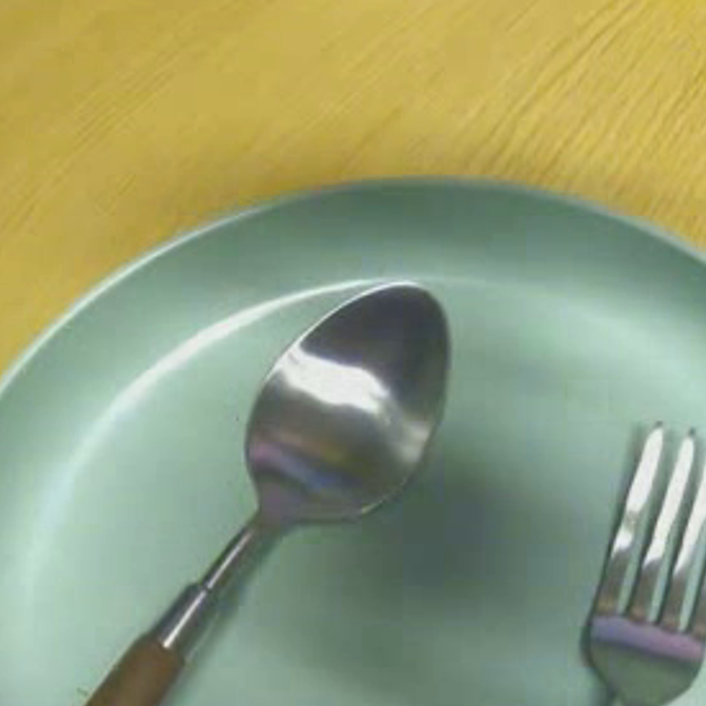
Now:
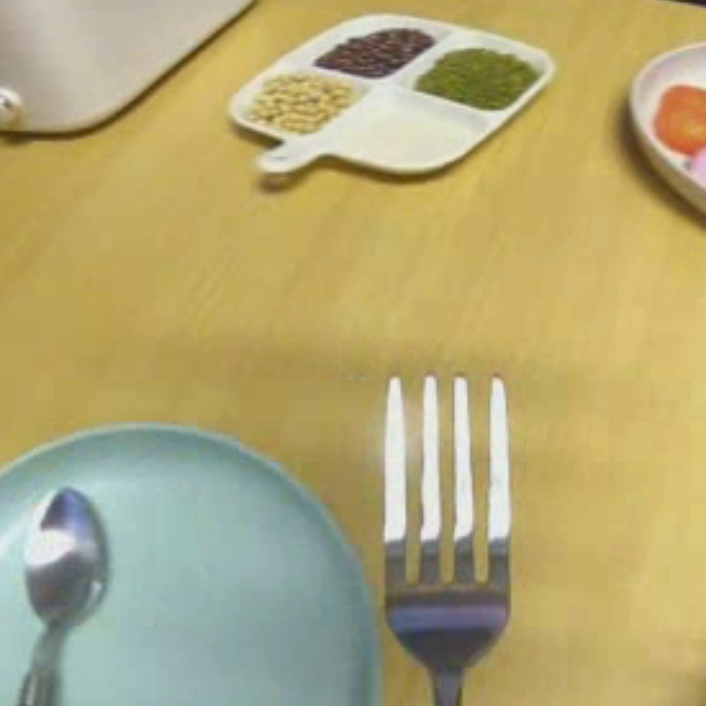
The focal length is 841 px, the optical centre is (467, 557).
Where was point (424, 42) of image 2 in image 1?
out of view
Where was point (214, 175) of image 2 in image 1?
out of view
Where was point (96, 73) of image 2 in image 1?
out of view
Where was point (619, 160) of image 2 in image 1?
out of view
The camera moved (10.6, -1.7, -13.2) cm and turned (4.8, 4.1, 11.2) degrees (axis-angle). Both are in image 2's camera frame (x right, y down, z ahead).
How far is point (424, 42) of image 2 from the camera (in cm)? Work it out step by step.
In image 1: out of view, so can't triangulate
Depth ≈ 44.3 cm
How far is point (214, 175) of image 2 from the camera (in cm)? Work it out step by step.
In image 1: out of view, so can't triangulate
Depth ≈ 41.3 cm
